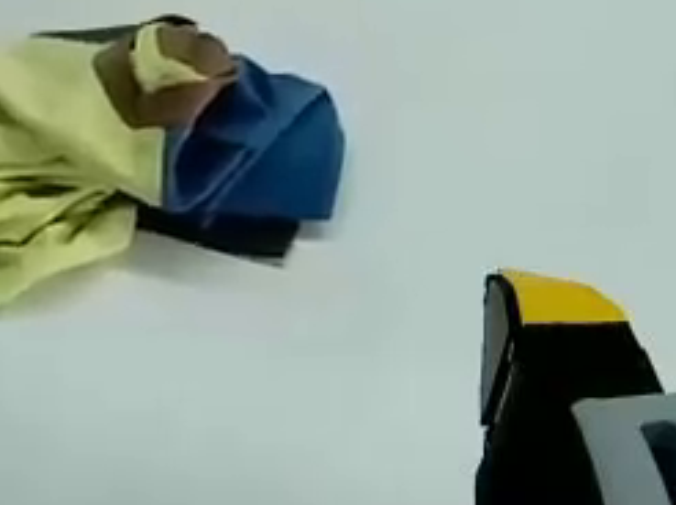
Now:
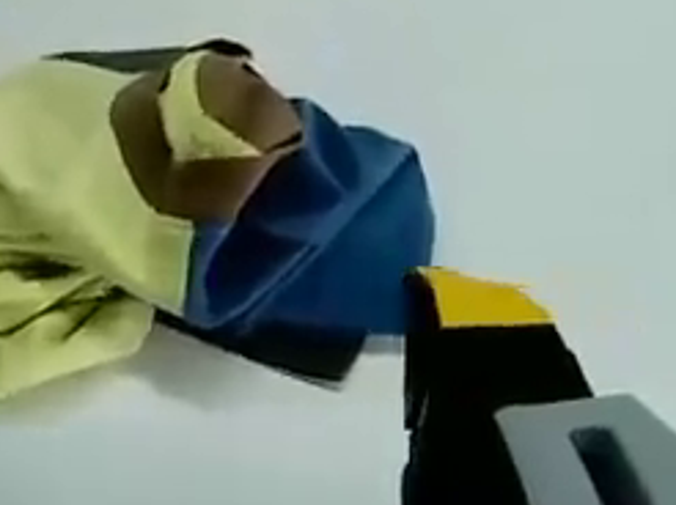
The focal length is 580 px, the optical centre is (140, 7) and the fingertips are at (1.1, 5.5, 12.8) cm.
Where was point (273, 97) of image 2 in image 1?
[214, 42]
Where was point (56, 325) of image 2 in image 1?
[61, 230]
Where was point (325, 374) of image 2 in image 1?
[271, 252]
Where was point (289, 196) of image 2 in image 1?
[230, 112]
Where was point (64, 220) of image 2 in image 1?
[72, 138]
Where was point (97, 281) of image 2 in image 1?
[89, 196]
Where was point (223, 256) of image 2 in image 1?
[186, 153]
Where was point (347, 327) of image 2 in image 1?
[283, 217]
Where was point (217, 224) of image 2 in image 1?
[180, 128]
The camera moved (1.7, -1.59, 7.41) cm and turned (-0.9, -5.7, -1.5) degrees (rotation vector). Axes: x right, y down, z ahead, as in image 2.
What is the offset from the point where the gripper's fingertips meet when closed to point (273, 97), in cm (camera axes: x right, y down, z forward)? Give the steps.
In image 1: (214, 42)
Lens distortion: small
Corrected for the turn = (214, 42) rotated by (0.9, 5.7, 1.5) degrees = (273, 36)
Shift in y = 36 - 97 = -61 px
Pixels from centre = 36 - 7 = 29 px
Depth = (focal length * move down - pixels from centre * move ahead) / shift = (580 * (-1.59) - 29 * 7.41) / (-61) = (-922.2 - 214.89) / (-61) = -1137.09 / (-61) = 18.6 cm
Right of the camera = (x - centre x) * depth / focal length = (273 - 140) * 18.6 / 580 = 4.3 cm
Down from the camera = (y - centre y) * depth / focal length = (97 - 7) * 18.6 / 580 = 2.9 cm
Offset = (right, down, depth) - fingertips = (4.3, 2.9, 18.6) - (1.1, 5.5, 12.8) = (3.2, -2.6, 5.8) cm
Between the fingers? no
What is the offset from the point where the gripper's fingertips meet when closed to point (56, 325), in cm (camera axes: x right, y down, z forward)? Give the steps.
In image 1: (61, 230)
Lens distortion: too large to triangulate
Depth ~ 19.1 cm
Right of the camera ~ -3.1 cm
Down from the camera ~ 11.8 cm
Offset = (right, down, depth) - fingertips = (-3.1, 11.8, 19.1) - (1.1, 5.5, 12.8) = (-4.2, 6.3, 6.3) cm
Between the fingers? no
